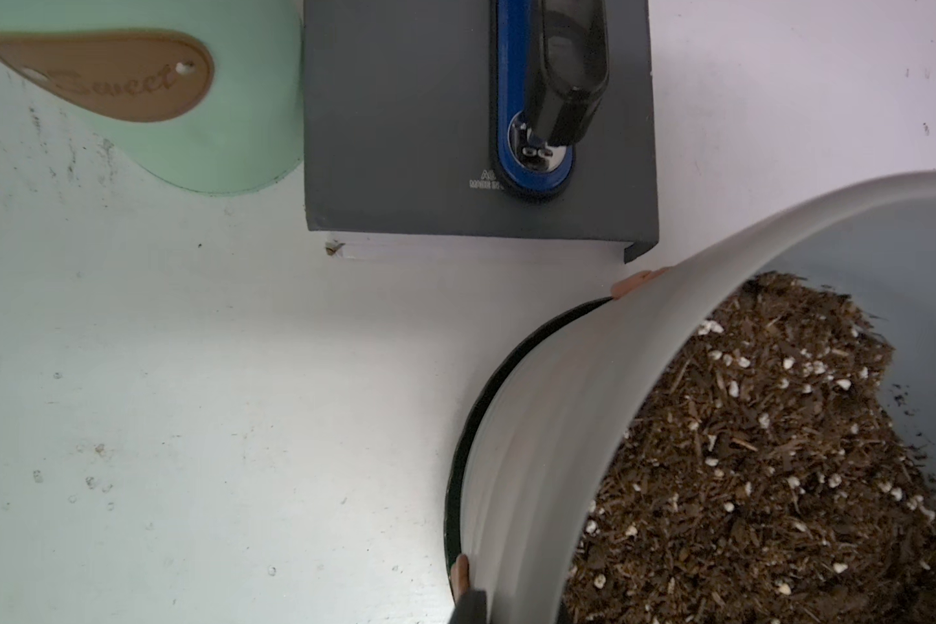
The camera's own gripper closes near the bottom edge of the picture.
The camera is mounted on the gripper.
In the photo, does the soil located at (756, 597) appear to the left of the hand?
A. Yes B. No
B
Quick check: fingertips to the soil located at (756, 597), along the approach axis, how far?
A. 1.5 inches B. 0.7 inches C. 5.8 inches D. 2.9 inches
A
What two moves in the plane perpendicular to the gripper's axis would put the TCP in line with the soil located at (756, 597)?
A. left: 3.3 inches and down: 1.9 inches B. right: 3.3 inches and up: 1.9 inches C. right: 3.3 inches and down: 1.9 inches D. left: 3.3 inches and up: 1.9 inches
C
